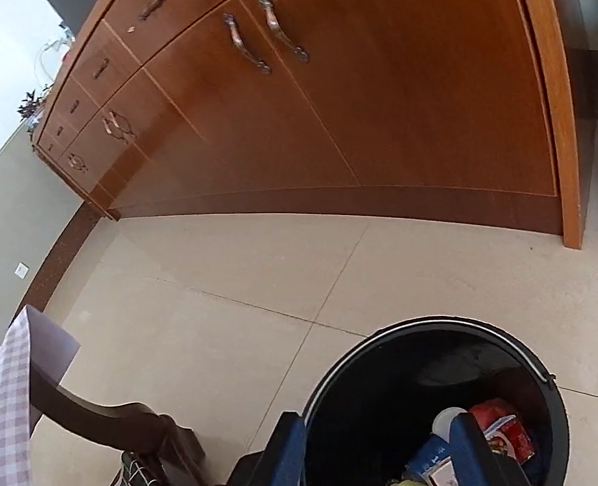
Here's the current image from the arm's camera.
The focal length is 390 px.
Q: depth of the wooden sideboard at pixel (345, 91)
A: around 586 mm
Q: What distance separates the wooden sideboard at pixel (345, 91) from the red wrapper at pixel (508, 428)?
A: around 529 mm
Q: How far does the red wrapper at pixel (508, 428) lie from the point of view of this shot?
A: around 302 mm
